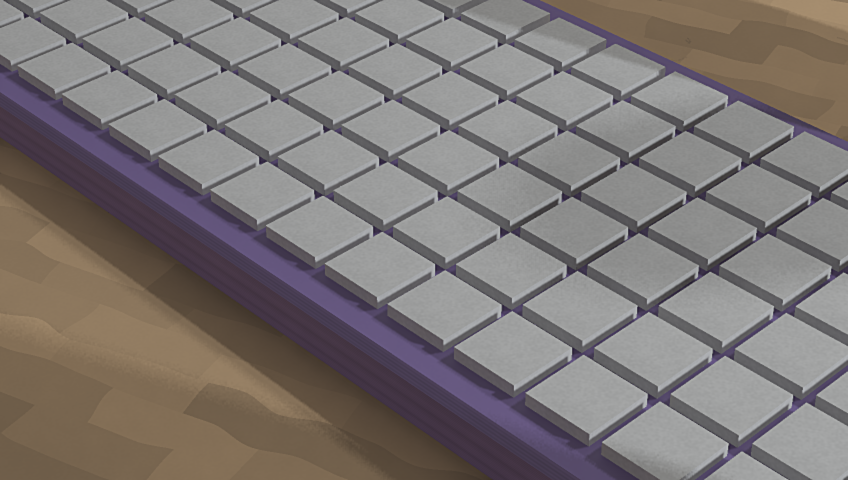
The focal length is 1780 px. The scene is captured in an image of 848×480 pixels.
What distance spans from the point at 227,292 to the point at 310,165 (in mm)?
35

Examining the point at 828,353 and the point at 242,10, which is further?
the point at 242,10

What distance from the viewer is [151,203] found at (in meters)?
0.392

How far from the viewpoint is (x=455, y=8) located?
17.90 inches

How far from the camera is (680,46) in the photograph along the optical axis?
471 millimetres

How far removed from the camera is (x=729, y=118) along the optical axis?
16.12 inches

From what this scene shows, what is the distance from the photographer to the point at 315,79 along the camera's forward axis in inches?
16.90

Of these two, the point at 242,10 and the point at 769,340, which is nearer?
the point at 769,340

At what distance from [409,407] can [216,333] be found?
0.051 m

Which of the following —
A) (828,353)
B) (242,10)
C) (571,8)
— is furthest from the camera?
(571,8)

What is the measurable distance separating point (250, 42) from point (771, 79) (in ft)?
0.437

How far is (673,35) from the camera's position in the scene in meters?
0.476

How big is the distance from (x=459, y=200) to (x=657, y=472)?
0.311ft

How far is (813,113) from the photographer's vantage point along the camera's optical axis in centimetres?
44.3

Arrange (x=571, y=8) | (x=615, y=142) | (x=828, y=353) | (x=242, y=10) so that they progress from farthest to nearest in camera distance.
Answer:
(x=571, y=8), (x=242, y=10), (x=615, y=142), (x=828, y=353)

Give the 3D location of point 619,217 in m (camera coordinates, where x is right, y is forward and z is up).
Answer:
(0.042, 0.380, 0.005)

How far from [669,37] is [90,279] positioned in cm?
17.4

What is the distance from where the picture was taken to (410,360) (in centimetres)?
34.4

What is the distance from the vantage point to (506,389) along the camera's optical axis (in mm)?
336

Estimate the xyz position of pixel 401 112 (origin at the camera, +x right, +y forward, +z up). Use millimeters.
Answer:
(-5, 413, 30)

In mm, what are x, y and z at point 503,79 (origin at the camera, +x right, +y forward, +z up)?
(19, 425, 38)

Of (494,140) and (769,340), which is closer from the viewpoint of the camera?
(769,340)

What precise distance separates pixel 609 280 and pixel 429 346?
41 mm
